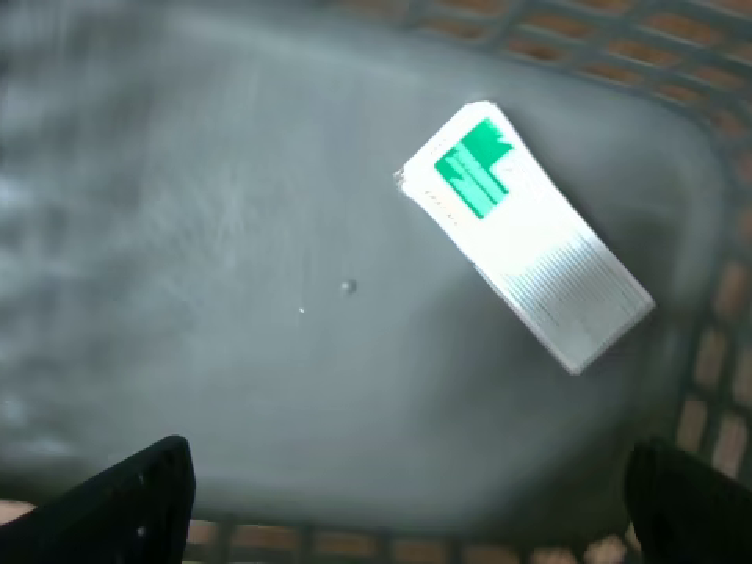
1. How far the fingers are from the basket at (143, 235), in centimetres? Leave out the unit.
18.3
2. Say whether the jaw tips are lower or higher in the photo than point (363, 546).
higher
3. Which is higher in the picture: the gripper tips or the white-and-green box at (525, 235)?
the white-and-green box at (525, 235)
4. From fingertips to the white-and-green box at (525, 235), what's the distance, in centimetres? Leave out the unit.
15.0
